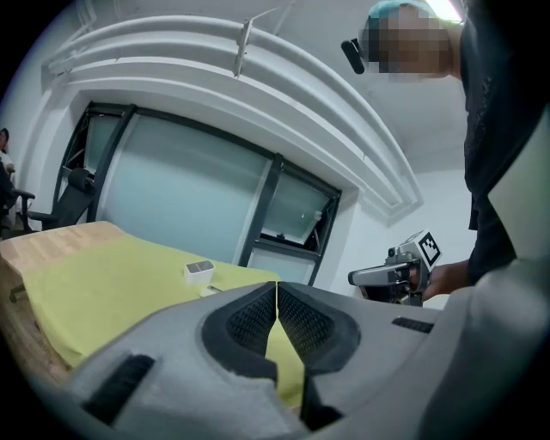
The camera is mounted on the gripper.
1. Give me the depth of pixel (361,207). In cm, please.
131.9 cm
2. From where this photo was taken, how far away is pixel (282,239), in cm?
156.8 cm
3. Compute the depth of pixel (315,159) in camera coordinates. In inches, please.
42.9 in
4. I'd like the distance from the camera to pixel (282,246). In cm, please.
130.7 cm
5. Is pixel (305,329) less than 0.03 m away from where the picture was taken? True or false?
False
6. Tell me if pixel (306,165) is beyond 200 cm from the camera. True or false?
False
